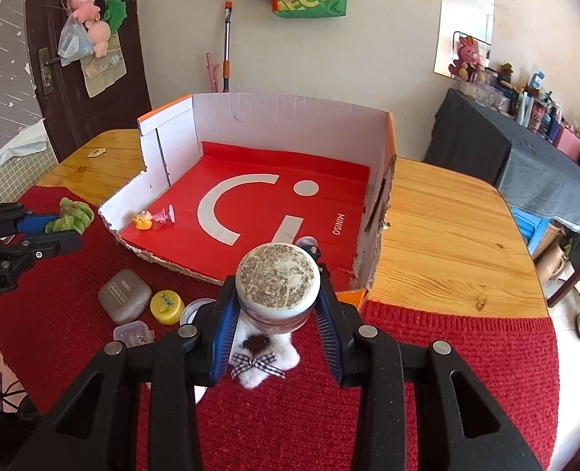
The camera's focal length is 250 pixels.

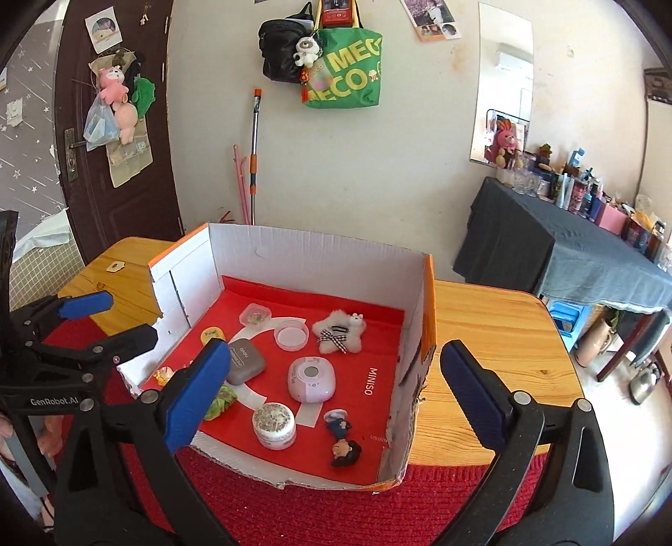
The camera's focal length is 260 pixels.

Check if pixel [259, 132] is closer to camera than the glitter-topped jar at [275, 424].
nope
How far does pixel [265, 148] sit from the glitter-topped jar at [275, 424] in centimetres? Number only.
130.5
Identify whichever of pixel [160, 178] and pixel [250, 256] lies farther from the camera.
pixel [160, 178]
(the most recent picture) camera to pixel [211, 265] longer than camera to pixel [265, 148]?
nope
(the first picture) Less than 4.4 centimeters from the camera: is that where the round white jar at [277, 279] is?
nope
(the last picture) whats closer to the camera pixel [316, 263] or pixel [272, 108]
pixel [316, 263]
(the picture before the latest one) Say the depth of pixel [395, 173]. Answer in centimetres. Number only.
36.4
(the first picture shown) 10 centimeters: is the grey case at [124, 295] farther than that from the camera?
yep
